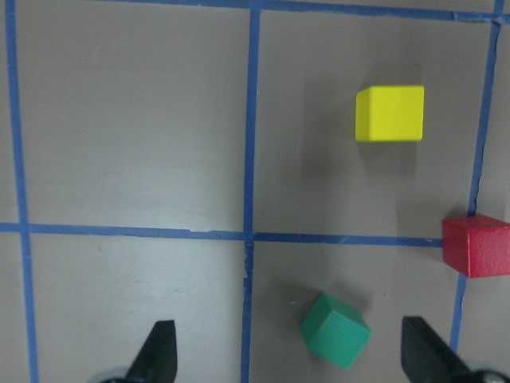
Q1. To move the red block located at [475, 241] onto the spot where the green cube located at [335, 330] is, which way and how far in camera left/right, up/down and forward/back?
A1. Left 134 mm; down 88 mm; forward 4 mm.

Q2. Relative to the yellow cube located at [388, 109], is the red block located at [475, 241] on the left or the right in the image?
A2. Right.

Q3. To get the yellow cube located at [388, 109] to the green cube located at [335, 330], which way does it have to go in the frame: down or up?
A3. Down.

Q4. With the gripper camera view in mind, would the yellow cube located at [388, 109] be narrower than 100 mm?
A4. Yes.

